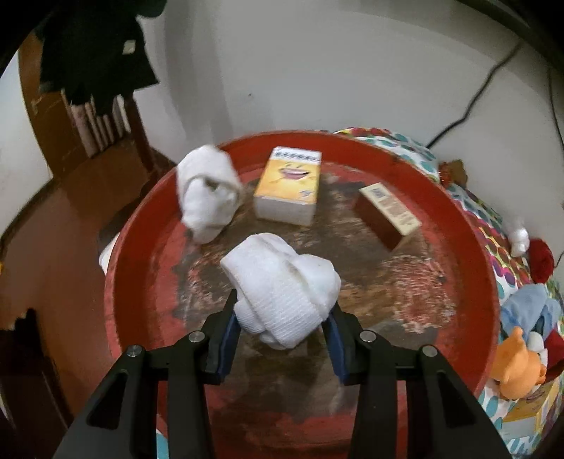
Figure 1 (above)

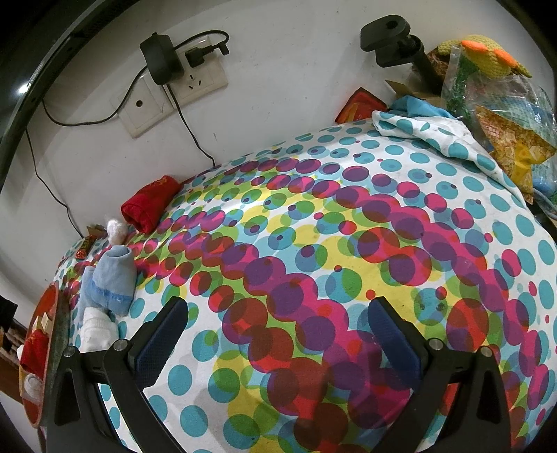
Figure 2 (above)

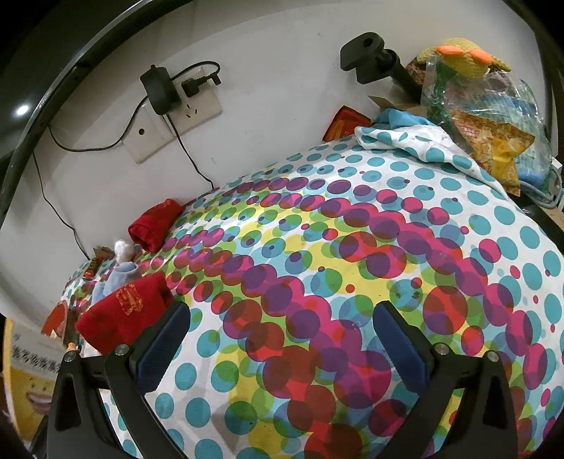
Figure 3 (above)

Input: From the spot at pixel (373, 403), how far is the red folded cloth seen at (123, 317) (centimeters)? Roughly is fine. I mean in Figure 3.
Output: 21 cm
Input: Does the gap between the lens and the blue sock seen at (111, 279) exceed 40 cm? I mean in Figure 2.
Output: nope
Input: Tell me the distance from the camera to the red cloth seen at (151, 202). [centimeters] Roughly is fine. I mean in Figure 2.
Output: 26 cm
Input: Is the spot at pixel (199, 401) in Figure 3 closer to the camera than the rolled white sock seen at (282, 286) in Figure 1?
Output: nope
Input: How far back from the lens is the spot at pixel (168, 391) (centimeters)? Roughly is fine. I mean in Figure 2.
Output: 12 cm
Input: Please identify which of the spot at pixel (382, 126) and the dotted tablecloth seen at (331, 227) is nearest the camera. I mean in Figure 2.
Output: the dotted tablecloth seen at (331, 227)
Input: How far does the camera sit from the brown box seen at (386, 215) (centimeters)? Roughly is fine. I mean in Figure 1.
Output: 18 cm
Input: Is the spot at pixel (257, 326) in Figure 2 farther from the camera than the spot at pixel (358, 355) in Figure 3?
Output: yep
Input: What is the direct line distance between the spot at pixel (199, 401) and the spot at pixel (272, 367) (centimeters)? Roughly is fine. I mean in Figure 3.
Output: 7 cm
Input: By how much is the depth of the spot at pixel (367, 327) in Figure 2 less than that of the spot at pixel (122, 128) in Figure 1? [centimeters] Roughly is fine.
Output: 156 cm
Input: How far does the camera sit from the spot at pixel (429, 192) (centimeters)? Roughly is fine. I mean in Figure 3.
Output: 18 cm
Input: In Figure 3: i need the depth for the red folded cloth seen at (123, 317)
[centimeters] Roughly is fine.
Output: 15 cm
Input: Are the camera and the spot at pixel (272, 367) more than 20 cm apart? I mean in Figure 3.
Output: nope
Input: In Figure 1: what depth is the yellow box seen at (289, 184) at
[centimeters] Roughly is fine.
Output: 19 cm
